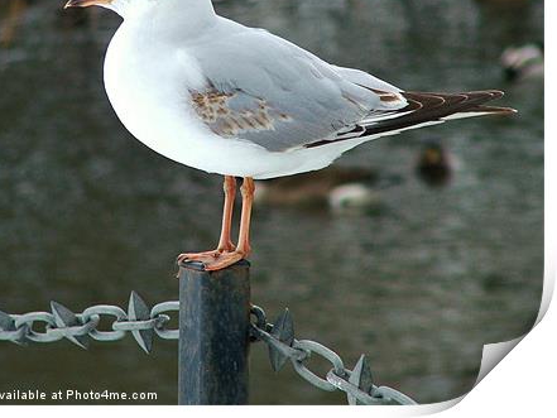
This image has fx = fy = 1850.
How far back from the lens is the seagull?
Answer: 140 cm
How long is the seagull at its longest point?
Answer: 35 cm
